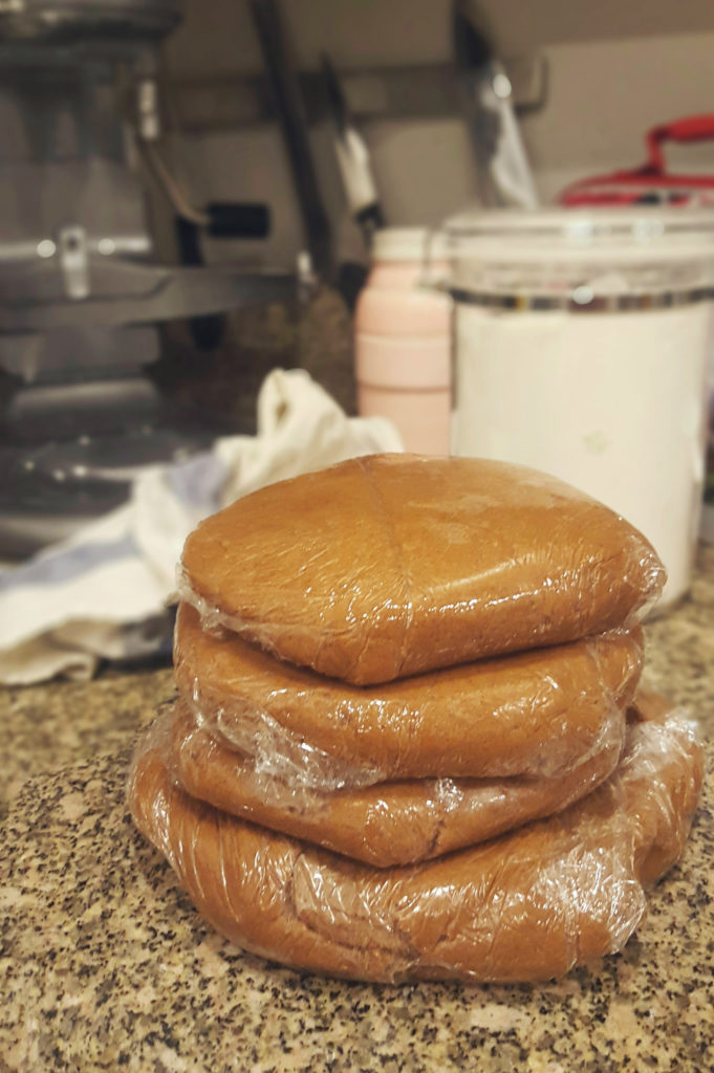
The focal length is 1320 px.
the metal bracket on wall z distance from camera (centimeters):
109.8
